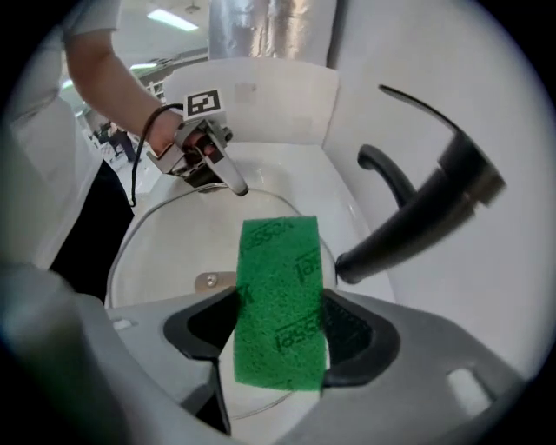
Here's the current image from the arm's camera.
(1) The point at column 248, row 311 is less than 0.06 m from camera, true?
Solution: No.
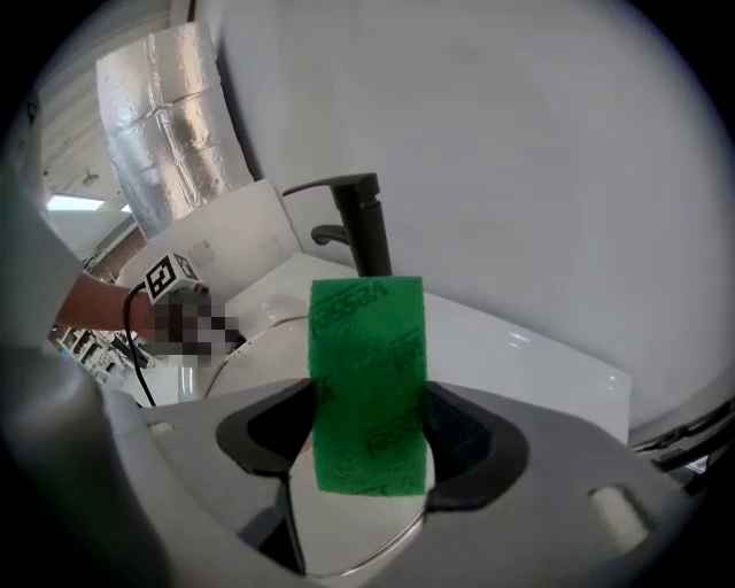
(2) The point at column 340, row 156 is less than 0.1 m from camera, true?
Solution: No.
